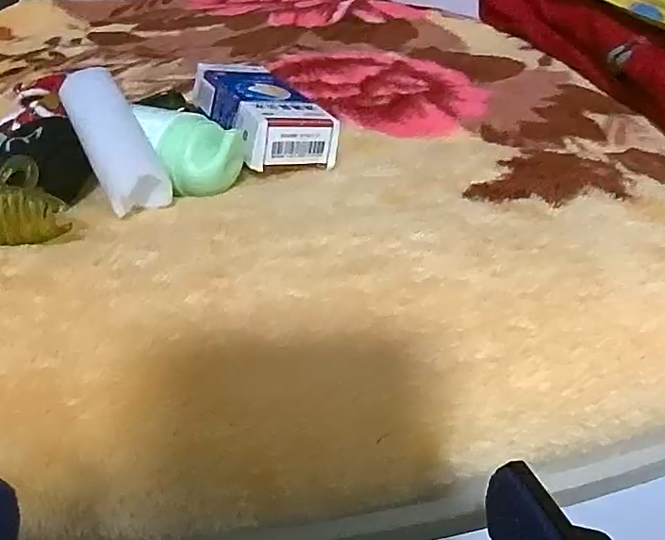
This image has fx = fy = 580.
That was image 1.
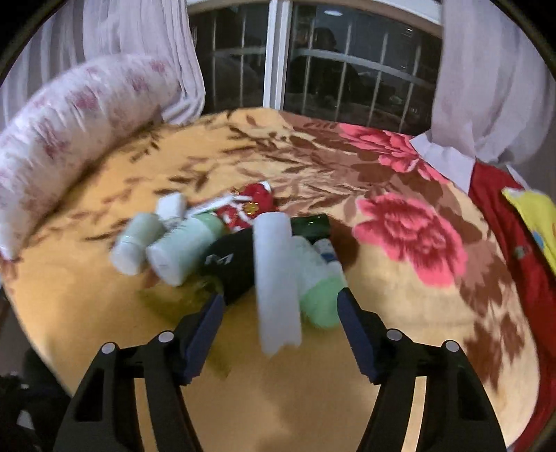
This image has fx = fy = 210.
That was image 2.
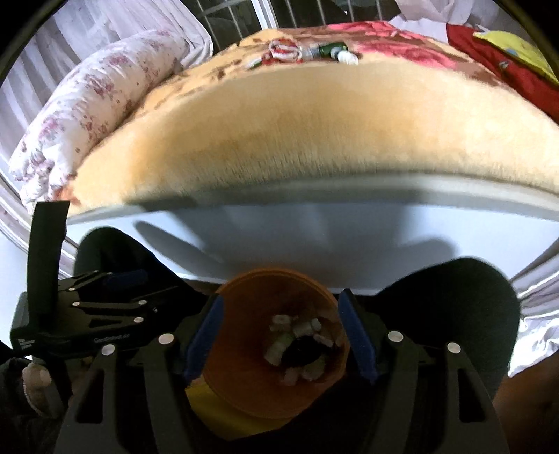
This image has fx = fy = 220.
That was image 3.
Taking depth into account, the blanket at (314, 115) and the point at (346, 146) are 28 millimeters apart.
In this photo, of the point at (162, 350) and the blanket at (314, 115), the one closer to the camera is the point at (162, 350).
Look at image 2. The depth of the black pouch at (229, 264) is 167 millimeters.
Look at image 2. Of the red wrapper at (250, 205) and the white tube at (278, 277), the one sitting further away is the red wrapper.
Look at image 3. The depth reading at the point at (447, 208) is 169 millimeters.
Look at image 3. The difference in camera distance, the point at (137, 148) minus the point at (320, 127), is 58 millimeters.
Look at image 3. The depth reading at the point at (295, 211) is 225 millimeters.
